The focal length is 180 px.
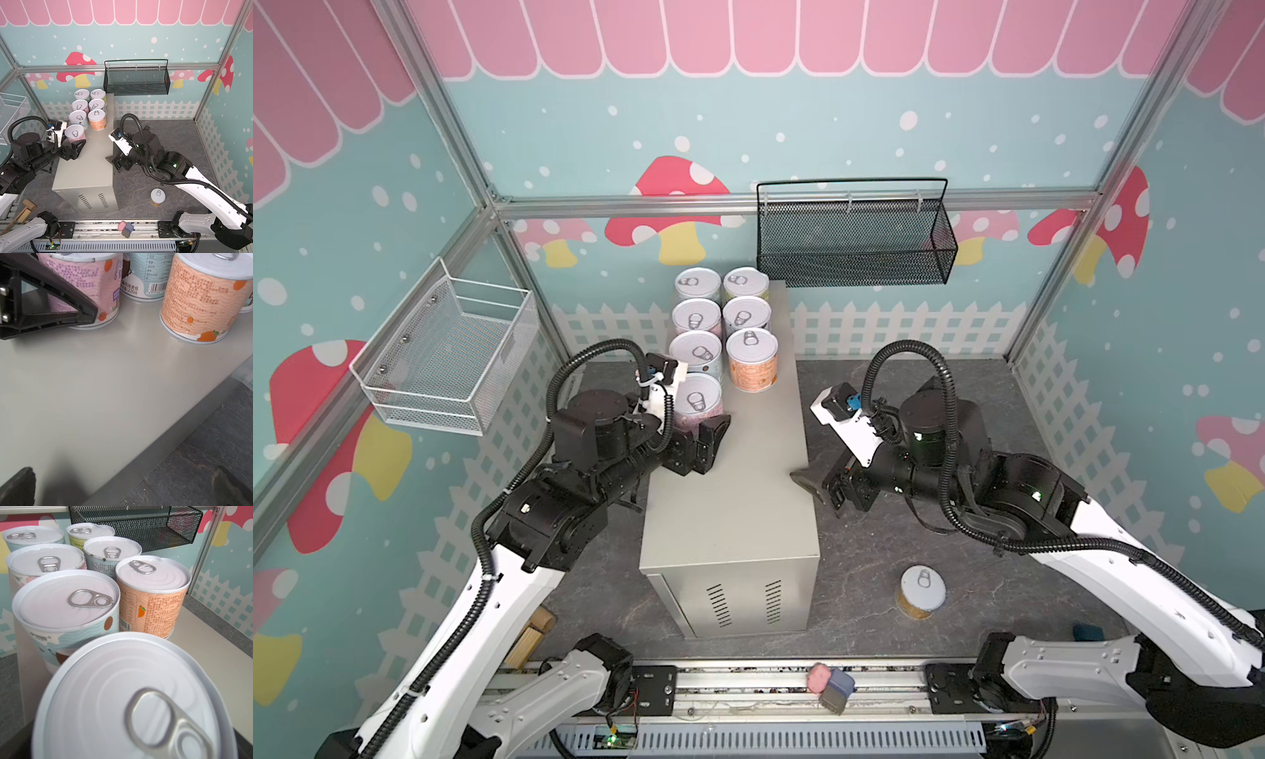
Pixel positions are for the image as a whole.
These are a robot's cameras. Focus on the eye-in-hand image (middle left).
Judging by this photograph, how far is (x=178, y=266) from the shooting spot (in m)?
0.15

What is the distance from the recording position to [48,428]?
0.411ft

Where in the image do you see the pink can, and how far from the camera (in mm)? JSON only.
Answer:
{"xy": [82, 266], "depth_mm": 141}

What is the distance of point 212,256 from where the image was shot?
0.16m

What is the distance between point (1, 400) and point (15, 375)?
22 millimetres

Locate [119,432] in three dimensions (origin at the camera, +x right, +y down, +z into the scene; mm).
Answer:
(-5, 34, 127)

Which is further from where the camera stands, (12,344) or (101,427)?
(12,344)

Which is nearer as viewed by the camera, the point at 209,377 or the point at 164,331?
the point at 209,377

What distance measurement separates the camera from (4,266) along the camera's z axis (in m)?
0.12

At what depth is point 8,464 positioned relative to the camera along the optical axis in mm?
111

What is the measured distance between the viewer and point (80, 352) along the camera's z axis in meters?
0.17

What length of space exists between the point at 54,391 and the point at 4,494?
0.08 m

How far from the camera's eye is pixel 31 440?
120 millimetres

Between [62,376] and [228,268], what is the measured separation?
15.5 cm

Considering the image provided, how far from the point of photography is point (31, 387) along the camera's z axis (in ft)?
0.46

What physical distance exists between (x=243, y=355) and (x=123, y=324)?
12.0cm

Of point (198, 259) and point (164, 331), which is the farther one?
point (164, 331)

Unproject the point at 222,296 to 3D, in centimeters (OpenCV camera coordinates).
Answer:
(7.6, -6.2, 14.5)
